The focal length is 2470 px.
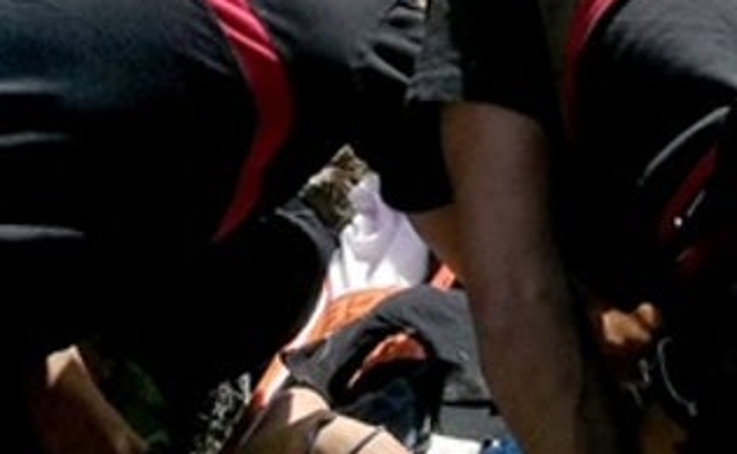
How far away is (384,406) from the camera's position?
3.56m

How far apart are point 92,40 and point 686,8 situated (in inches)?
28.8

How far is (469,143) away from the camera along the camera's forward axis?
2873mm

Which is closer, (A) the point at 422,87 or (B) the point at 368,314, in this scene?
(A) the point at 422,87

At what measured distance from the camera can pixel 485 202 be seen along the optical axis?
9.31 feet

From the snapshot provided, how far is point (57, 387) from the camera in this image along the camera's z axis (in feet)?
11.9

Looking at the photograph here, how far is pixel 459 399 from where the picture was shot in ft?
11.6

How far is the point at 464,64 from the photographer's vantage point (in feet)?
9.40

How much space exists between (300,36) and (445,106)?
244 millimetres

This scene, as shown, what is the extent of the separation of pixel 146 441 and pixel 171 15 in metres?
0.96

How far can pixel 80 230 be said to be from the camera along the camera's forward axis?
9.85 feet

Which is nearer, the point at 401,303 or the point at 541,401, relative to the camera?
the point at 541,401

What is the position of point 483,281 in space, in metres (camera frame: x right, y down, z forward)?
(0.13, 0.06, 2.85)

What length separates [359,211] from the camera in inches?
172

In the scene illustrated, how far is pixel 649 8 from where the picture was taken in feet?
8.70

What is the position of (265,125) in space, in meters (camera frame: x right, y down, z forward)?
(-0.13, -0.13, 3.06)

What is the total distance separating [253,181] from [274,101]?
0.49 feet

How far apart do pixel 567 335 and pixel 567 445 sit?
0.13m

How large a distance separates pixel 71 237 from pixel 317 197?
1890 mm

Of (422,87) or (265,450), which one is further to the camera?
(265,450)

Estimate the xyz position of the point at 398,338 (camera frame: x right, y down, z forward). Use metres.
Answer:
(0.04, 0.16, 3.63)
